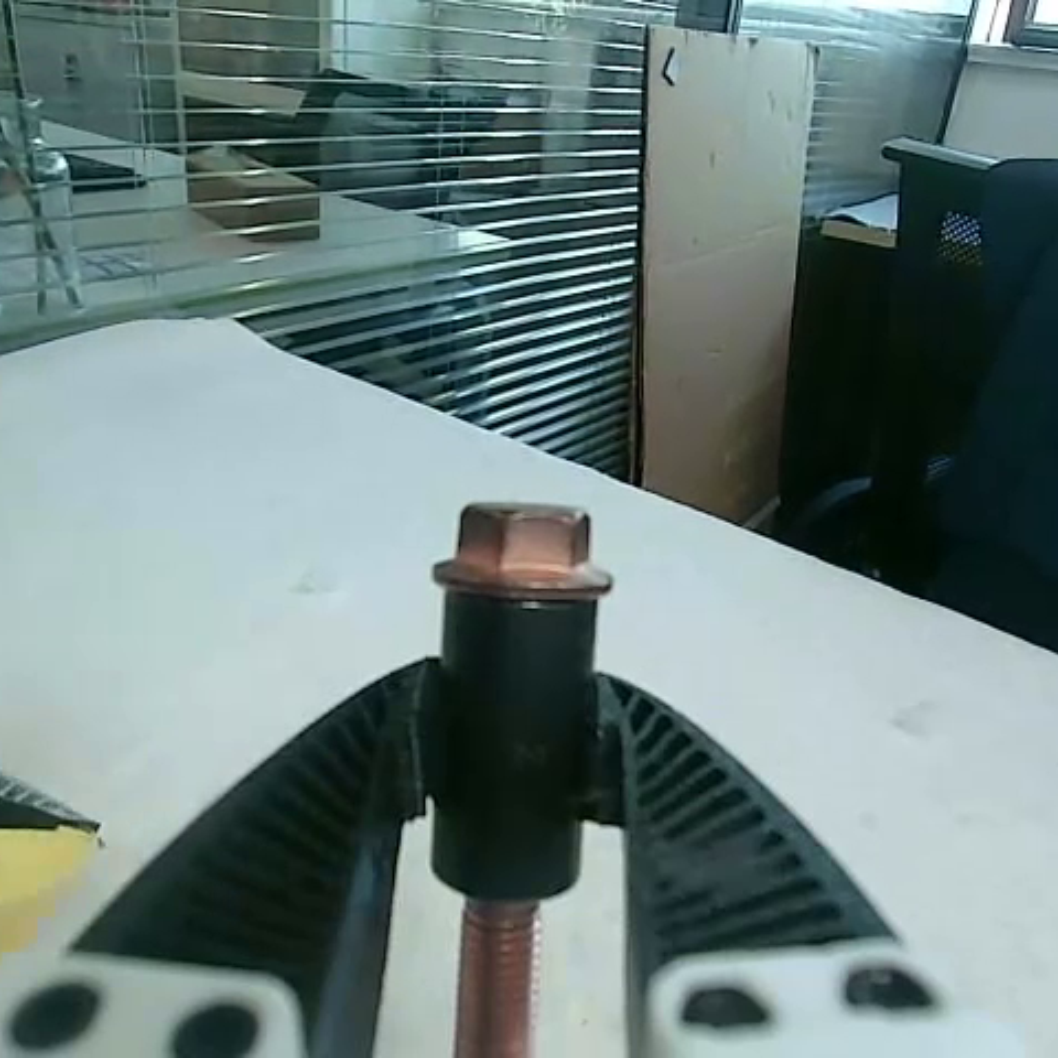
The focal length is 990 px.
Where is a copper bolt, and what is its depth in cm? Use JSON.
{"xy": [499, 935], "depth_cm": 13.0}
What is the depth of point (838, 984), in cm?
7.7
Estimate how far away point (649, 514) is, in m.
0.572
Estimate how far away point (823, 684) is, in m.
0.432
